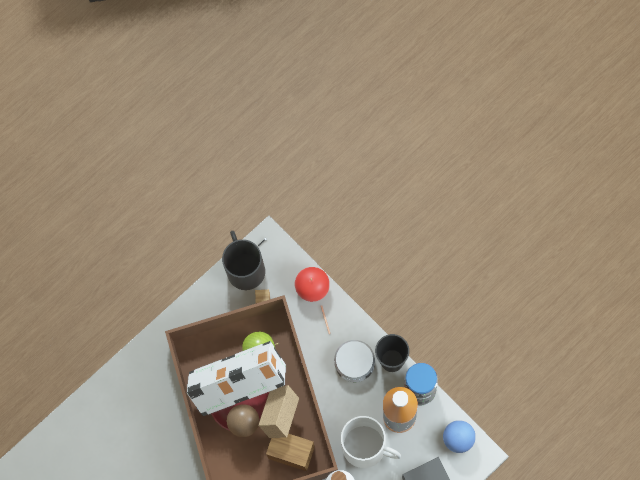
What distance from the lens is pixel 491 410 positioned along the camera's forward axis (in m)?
3.919

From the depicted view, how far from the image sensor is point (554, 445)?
3.886m

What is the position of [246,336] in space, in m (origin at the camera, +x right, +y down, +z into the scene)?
(-0.156, 0.205, 3.201)

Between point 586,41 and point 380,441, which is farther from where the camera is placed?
point 586,41

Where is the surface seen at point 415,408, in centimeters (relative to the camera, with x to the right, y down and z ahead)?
(19.0, 33.5, 300.0)

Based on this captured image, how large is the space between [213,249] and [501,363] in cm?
82.8

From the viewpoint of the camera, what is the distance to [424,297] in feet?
13.172

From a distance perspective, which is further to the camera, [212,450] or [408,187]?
[408,187]

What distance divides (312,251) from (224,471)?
1.061 metres

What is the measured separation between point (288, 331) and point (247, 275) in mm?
160

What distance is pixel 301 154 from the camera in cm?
414.8

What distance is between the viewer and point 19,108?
422.3cm

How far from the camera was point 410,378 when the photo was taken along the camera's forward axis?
3.033m

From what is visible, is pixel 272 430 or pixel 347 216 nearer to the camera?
pixel 272 430

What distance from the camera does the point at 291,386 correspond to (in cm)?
316.5

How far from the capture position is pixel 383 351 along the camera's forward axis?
3.160 m

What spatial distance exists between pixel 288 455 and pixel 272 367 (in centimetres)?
19.0
